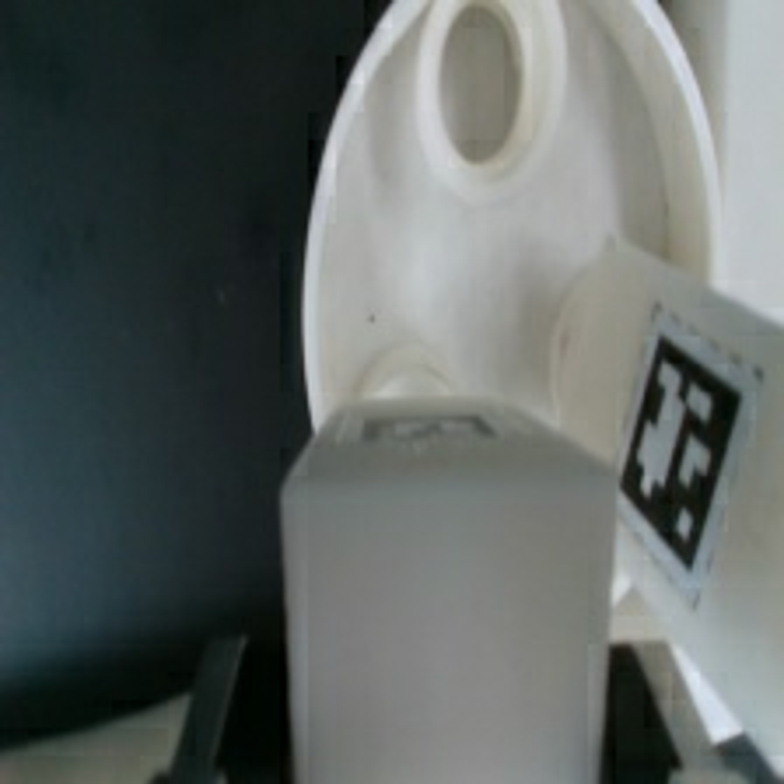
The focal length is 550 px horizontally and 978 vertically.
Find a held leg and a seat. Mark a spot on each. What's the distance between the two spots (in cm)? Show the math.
Held leg: at (435, 579), depth ≈ 6.6 cm
Seat: at (393, 264), depth ≈ 15.5 cm
Offset across the image ≈ 3.3 cm
Depth offset = 15.5 - 6.6 = 8.9 cm
Straight-line distance = sqrt(offset across the image^2 + depth offset^2) = sqrt(3.3^2 + 8.9^2) = 9.5 cm
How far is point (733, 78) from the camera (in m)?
0.128
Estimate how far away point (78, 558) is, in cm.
16.5
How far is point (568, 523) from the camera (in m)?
0.067
